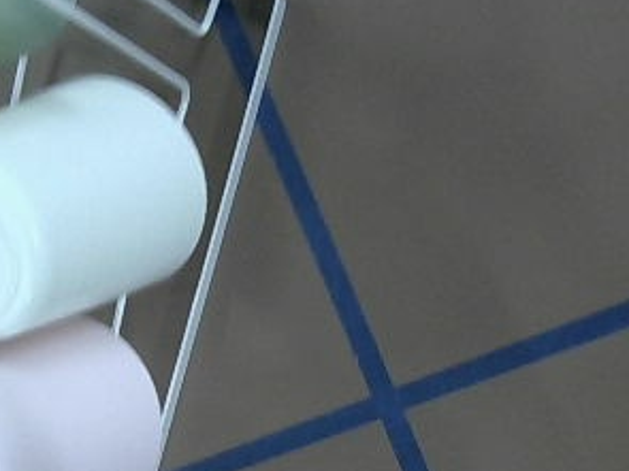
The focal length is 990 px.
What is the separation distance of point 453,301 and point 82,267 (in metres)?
0.177

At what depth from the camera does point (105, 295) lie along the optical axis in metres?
0.291

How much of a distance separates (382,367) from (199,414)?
7.9 centimetres

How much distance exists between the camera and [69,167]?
0.888 feet

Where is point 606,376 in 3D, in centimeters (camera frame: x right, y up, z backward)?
(11.2, -5.5, -39.1)

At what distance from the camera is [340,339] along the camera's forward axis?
404mm

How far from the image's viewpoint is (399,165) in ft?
1.334

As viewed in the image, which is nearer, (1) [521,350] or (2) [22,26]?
(2) [22,26]

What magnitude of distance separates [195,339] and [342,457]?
0.255 feet

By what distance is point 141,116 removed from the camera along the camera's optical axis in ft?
1.005

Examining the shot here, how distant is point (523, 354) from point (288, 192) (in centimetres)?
11.4

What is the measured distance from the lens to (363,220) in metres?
0.406

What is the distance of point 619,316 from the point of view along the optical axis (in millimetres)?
393

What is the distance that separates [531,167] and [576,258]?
0.040 metres

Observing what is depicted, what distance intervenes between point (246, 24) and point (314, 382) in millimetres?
150

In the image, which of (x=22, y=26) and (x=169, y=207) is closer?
(x=169, y=207)

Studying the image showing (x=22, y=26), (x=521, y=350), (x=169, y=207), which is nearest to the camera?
(x=169, y=207)

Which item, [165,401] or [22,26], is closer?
[22,26]

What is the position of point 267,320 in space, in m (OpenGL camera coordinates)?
(-0.019, -0.035, -0.408)

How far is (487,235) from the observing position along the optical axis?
15.77 inches

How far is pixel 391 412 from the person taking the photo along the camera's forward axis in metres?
0.399

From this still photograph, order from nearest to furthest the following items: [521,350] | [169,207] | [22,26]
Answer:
1. [169,207]
2. [22,26]
3. [521,350]

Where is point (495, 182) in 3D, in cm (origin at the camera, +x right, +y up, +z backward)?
(7.1, 2.0, -40.2)
